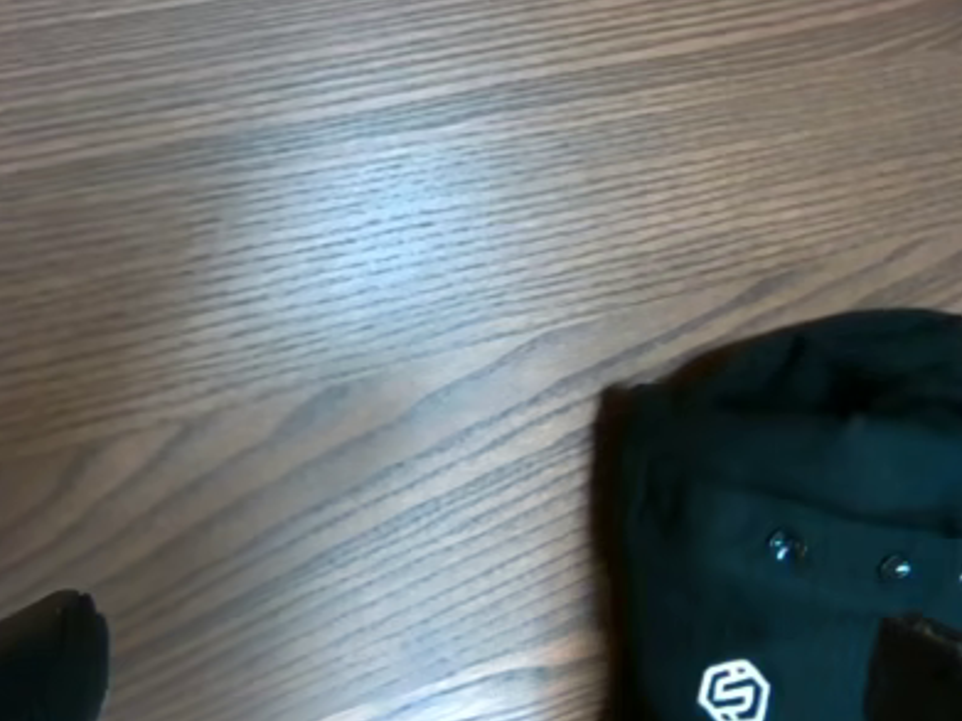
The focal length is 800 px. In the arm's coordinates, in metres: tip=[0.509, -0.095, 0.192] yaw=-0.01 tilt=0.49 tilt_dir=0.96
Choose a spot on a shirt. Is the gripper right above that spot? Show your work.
Shirt: at (859, 552)
Spot straight below the gripper: (328, 416)
Offset right in the image: about 0.157 m
Offset up in the image: about -0.037 m
Image right, in the arm's axes = (cos(yaw), sin(yaw)) = (cos(-0.01), sin(-0.01)) = (1.000, -0.010)
Image up, in the arm's axes = (-sin(yaw), cos(yaw)) = (0.010, 1.000)
Move = offset right * image right + offset up * image up = 0.157 * (1.000, -0.010) + (-0.037) * (0.010, 1.000) = (0.157, -0.039) m
Goal = tip + move = (0.509, -0.095) + (0.157, -0.039) = (0.666, -0.134) m
Length of the move = sqrt(0.157^2 + (-0.039)^2) = 0.162 m
Lined up (within 0.02 m)? 0.162 >= 0.02, so no
